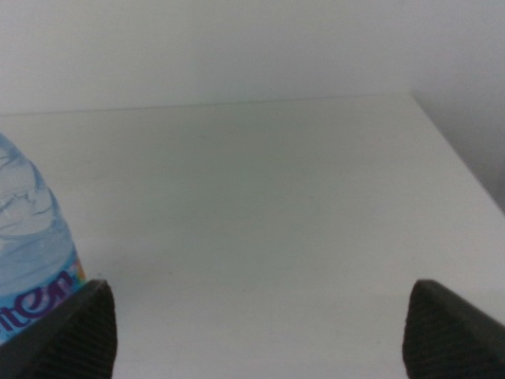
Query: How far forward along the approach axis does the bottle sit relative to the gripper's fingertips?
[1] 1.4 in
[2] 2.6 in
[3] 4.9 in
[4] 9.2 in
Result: 3
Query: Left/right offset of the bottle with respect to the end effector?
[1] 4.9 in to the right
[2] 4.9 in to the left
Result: 2
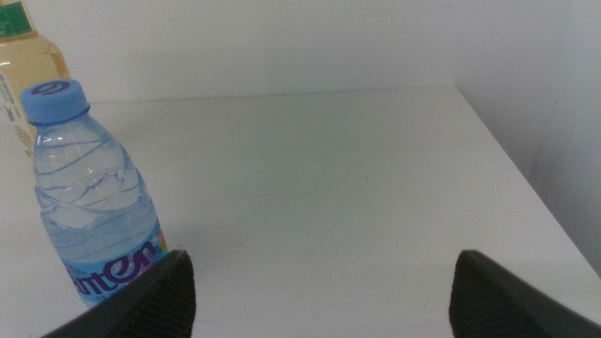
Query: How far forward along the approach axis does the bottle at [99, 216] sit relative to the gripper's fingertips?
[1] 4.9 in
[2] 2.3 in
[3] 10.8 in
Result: 1
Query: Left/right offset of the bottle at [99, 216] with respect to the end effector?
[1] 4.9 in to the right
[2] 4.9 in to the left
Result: 2
